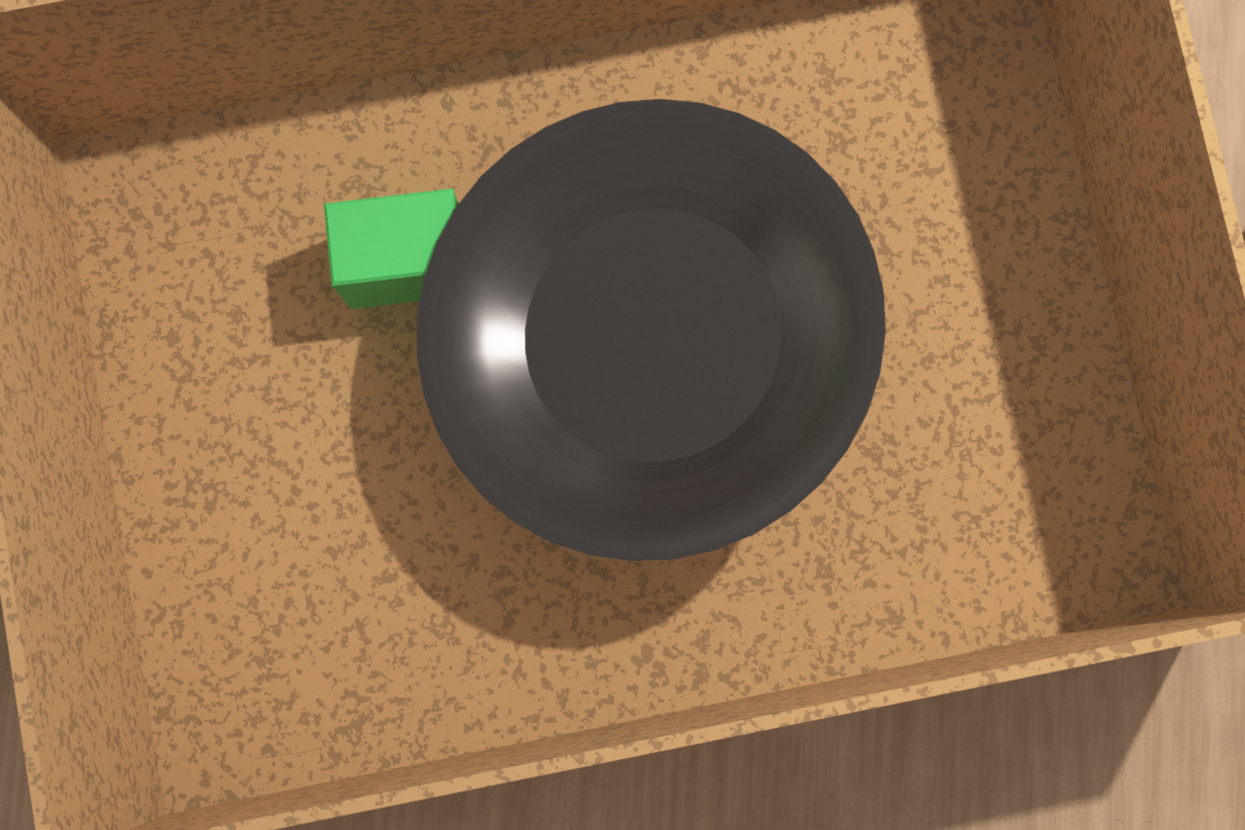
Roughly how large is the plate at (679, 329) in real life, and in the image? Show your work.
Real size: about 15.7 cm
Edge pixels: (417, 329), (885, 329)
Size in the image = 885 - 417 = 468 px
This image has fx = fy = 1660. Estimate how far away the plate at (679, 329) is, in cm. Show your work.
Distance from the camera = focal length * real size / size in the image = 1660 * 15.7 / 468 = 55.7 cm
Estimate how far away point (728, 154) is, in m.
0.564
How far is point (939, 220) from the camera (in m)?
0.617
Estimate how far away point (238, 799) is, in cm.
59.0
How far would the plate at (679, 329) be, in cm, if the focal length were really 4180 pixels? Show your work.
Distance from the camera = focal length * real size / size in the image = 4180 * 15.7 / 468 = 140.2 cm
